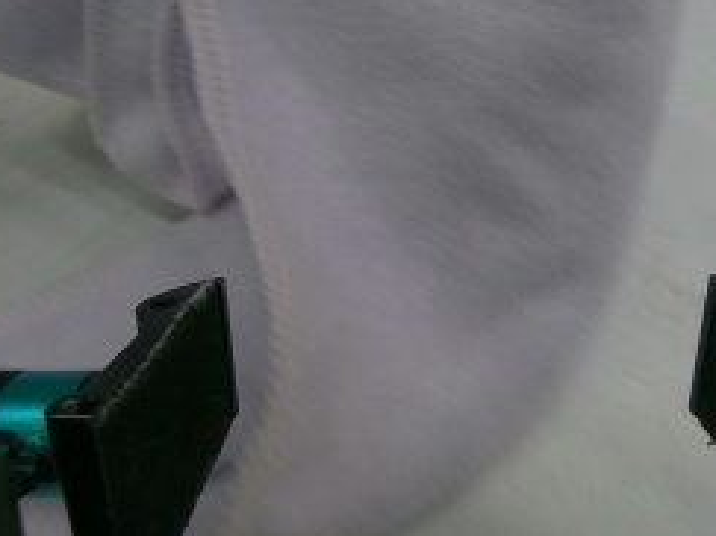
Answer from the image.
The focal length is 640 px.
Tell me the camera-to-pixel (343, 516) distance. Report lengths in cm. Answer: 13.8
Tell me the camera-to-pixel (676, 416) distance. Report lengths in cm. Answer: 14.7
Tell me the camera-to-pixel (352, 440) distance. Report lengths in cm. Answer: 15.0
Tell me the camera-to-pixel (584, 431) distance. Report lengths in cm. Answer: 14.7
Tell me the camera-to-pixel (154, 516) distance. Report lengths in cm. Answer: 7.5
